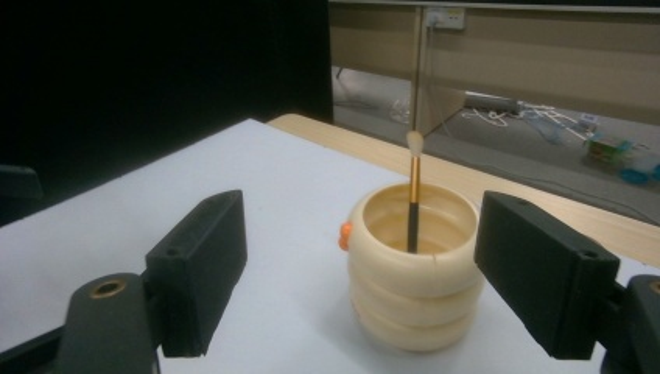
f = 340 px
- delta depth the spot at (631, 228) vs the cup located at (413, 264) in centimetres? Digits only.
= 16.5
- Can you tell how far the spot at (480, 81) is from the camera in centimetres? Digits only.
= 147.5
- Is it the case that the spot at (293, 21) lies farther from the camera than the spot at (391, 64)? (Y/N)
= N
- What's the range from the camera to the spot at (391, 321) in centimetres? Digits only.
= 24.3
